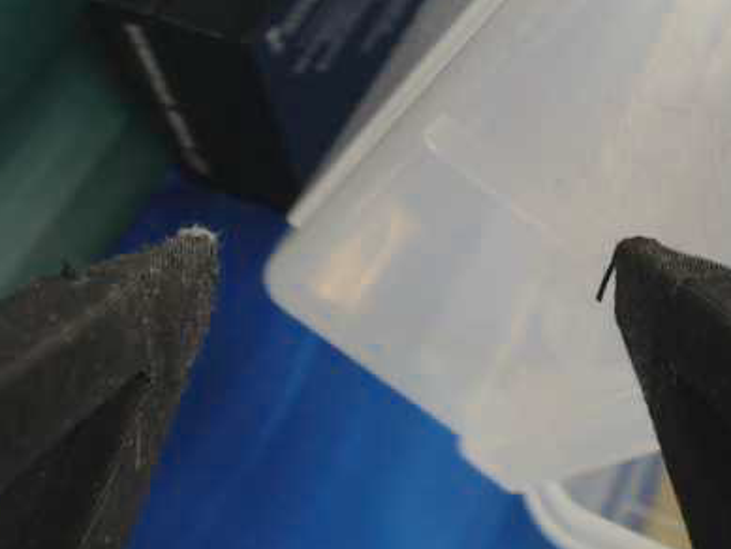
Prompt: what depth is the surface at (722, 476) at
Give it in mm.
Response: 133 millimetres

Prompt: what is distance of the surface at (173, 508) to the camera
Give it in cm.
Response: 34.7 centimetres

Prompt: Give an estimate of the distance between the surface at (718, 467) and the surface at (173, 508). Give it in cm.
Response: 23.8 centimetres

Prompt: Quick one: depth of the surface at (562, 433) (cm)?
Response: 31.8 centimetres

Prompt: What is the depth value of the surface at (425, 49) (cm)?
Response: 37.1 centimetres

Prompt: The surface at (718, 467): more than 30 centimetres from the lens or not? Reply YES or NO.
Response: NO

